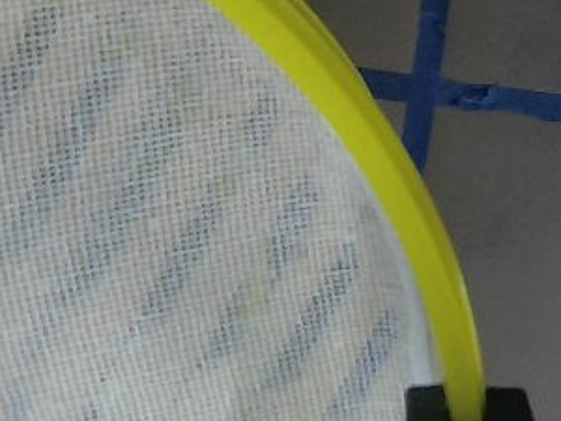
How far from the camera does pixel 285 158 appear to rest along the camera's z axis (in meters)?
0.16

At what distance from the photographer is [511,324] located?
1.047 ft

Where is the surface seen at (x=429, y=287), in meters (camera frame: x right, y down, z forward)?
(0.025, 0.013, 0.145)

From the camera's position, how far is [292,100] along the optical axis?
0.515 ft

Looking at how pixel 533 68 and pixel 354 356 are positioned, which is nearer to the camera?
pixel 354 356

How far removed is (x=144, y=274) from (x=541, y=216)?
177mm

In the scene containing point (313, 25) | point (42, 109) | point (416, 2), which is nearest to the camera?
point (313, 25)

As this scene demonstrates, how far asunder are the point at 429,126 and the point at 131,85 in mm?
156

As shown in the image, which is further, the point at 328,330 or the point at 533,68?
the point at 533,68

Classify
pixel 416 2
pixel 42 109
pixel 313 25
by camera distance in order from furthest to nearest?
pixel 416 2
pixel 42 109
pixel 313 25

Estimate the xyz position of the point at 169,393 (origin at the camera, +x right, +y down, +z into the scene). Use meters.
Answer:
(-0.022, 0.037, 0.184)

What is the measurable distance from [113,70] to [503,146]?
175mm

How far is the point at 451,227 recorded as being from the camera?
0.31 m

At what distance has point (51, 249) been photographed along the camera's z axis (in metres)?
0.18

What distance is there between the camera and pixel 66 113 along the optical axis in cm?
16.6

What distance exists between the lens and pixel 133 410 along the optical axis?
18.6 cm

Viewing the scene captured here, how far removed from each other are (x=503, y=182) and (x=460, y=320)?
0.546 feet

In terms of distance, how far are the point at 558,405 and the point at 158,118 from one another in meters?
0.23

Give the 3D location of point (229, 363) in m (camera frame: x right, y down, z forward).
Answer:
(-0.010, 0.031, 0.181)

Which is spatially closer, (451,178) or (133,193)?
(133,193)

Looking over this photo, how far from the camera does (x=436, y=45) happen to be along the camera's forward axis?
288mm

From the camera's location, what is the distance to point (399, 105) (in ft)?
0.97

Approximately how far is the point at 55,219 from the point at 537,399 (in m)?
0.22
